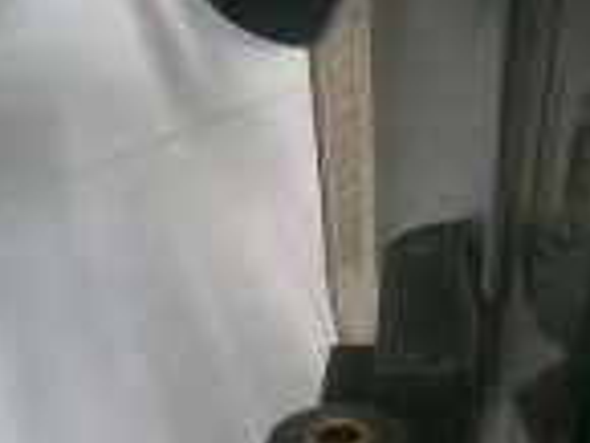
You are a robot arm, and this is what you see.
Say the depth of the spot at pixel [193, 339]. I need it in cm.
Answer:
25.7 centimetres or so.
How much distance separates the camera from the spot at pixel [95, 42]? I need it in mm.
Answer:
I'd estimate 351 millimetres.
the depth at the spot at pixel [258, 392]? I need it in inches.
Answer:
Around 9.5 inches.
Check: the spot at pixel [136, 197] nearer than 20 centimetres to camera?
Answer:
No
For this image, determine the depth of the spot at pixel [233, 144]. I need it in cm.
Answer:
Estimated at 30.1 centimetres.
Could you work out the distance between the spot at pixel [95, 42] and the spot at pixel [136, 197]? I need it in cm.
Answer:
Approximately 8.4 centimetres.
